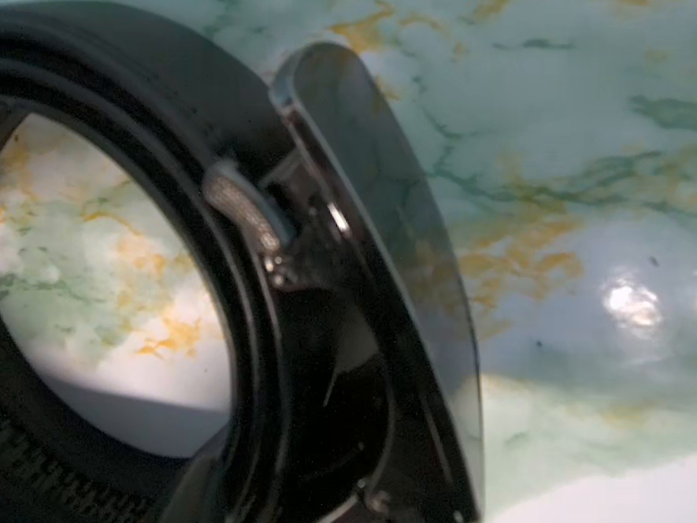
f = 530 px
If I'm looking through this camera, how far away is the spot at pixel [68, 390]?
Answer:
6.0in, roughly.
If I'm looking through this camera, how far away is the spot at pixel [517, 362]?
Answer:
4.6in, roughly.
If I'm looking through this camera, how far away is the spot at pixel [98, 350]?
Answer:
5.7in, roughly.
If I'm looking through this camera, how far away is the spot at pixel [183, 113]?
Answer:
3.0in, roughly.
